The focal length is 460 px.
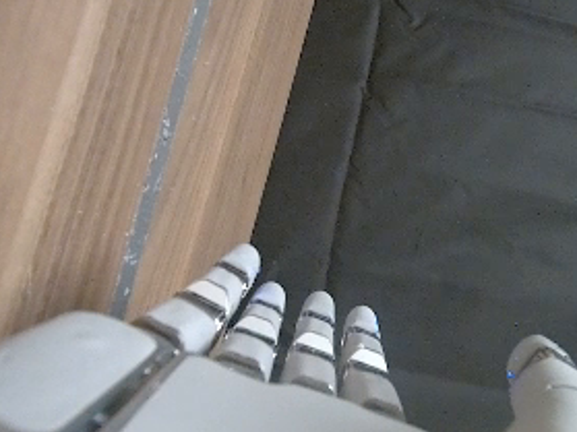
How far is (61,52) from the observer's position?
0.17 metres

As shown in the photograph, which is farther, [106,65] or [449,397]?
[449,397]

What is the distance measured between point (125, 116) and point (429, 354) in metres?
0.38

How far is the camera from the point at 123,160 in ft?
0.74

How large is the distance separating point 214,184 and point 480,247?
0.30 metres

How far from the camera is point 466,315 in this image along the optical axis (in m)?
0.47

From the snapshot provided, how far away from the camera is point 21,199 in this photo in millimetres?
168

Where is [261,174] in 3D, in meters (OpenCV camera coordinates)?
(-0.024, -0.036, 0.484)

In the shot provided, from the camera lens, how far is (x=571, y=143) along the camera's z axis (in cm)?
48.1

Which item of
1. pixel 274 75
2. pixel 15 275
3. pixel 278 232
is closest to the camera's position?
pixel 15 275

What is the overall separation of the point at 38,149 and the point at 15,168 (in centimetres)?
1.1

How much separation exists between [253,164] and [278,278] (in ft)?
0.39

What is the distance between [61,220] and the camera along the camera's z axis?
0.623 ft

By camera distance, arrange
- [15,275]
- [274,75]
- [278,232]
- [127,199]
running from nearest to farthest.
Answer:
1. [15,275]
2. [127,199]
3. [274,75]
4. [278,232]

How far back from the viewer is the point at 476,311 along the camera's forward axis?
0.47m

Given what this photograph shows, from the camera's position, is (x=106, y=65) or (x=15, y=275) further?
(x=106, y=65)

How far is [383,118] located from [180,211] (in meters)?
0.28

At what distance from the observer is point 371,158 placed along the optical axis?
0.50m

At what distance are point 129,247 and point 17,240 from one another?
0.08 metres

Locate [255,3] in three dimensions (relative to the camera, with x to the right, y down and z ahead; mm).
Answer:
(-20, -137, 353)

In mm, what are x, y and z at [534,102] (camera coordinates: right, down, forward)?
(271, -114, 490)

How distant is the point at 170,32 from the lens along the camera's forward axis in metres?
0.24

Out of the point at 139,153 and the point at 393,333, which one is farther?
the point at 393,333
